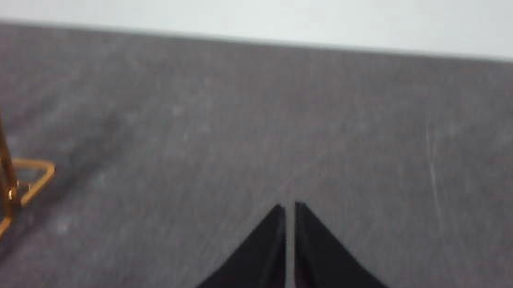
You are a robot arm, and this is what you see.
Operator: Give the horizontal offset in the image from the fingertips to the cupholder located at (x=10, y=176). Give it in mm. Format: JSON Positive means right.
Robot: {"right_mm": -243}
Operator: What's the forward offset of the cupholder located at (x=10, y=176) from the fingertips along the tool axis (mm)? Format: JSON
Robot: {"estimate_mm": 222}
